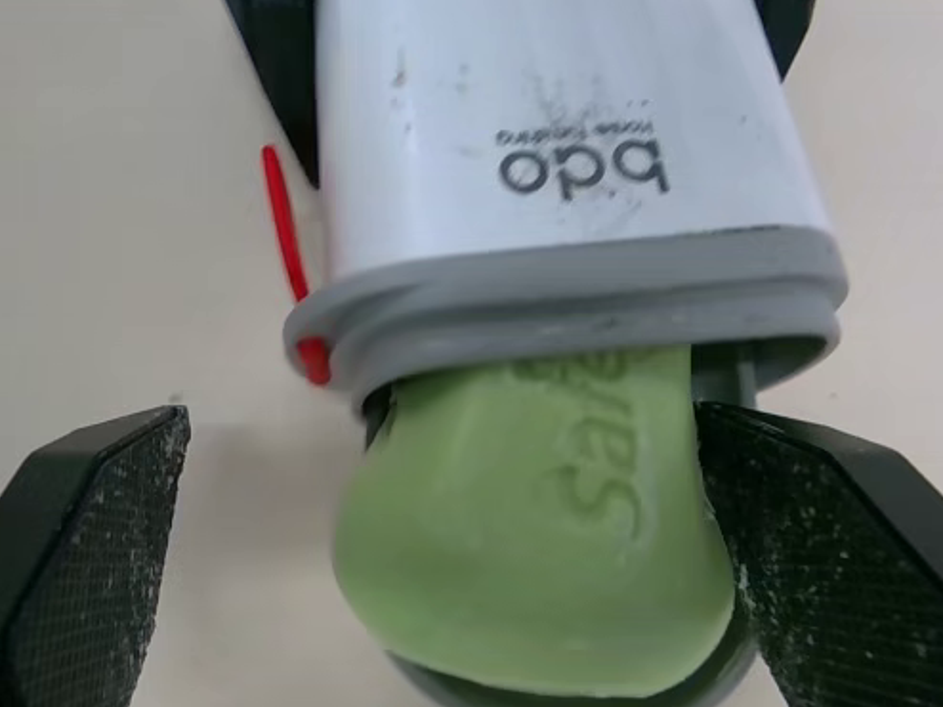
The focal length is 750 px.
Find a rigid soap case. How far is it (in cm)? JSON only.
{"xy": [558, 107], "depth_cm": 9.0}
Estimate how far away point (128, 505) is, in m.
0.08
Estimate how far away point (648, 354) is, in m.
0.09
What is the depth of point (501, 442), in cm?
8.5
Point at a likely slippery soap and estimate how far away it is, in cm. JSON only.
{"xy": [548, 528], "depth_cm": 8.2}
